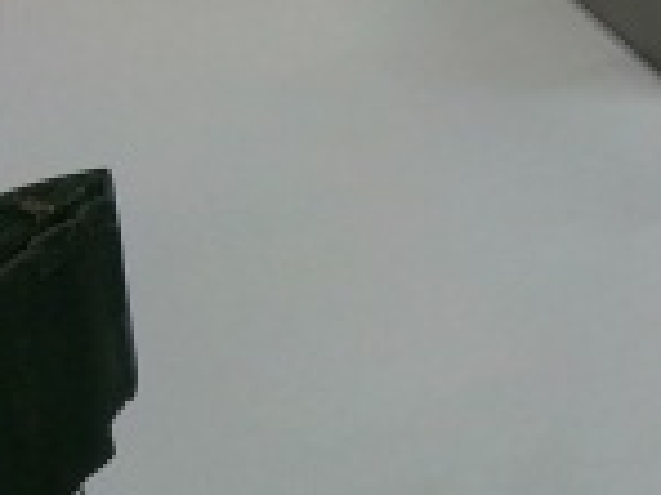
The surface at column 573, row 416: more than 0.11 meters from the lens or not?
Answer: yep
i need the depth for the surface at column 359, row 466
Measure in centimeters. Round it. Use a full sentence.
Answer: Seen from the camera, the surface at column 359, row 466 lies at a depth of 20 centimeters.
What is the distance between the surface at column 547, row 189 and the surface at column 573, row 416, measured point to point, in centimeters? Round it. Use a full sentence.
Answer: The straight-line distance between the surface at column 547, row 189 and the surface at column 573, row 416 is 8 centimeters.
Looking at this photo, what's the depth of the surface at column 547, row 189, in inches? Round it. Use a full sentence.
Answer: The z-distance from the camera to the surface at column 547, row 189 is 10 inches.
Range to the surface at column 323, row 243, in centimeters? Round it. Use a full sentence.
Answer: Measured from the camera, the surface at column 323, row 243 is 26 centimeters away.
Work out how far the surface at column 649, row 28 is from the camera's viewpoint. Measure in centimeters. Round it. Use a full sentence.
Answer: The distance between the lens and the surface at column 649, row 28 is 29 centimeters.
